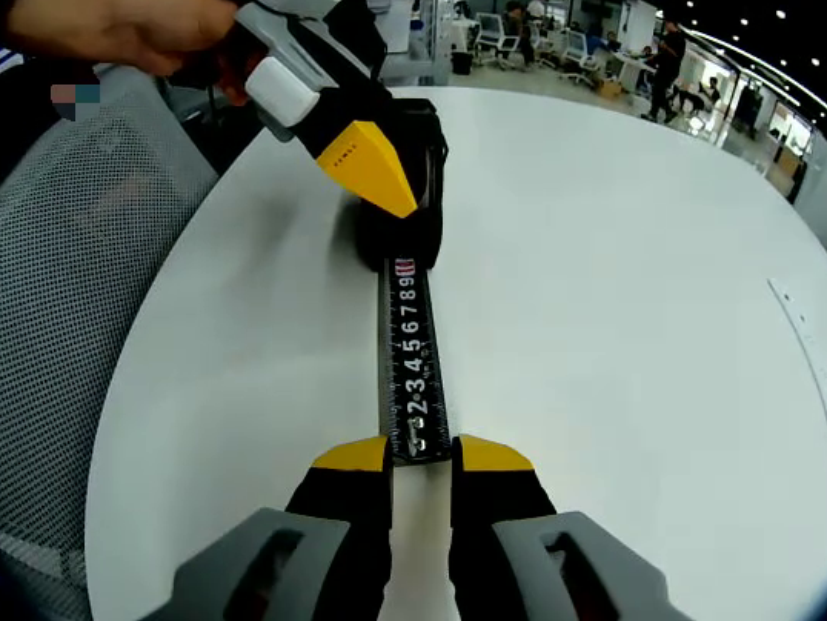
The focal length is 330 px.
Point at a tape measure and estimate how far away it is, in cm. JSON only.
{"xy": [414, 408], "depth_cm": 11.9}
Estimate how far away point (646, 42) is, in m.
3.065
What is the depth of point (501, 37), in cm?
326.2
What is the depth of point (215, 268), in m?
0.188
